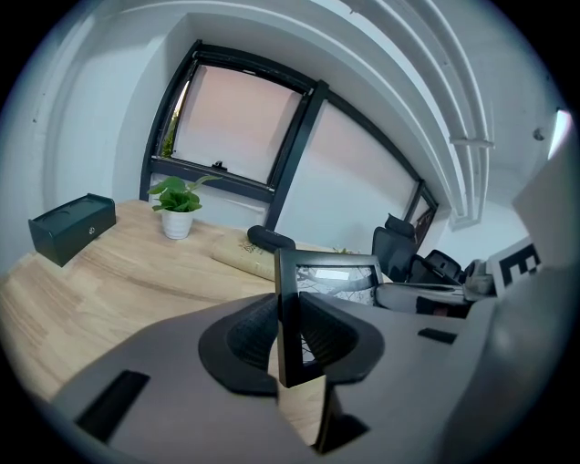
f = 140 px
Is the surface at (181,144) at less than 69 inches from the camera? (yes/no)
yes

How far off is the surface at (371,201) from whoever took this picture (inches)?
I'd estimate 50 inches.

The surface at (370,174) farther than the surface at (219,118) by (inches)?
The surface at (370,174) sits 17 inches further back.

Of the surface at (352,213) and the surface at (324,285), which sits deeper in the scene?
The surface at (352,213), it's more distant.

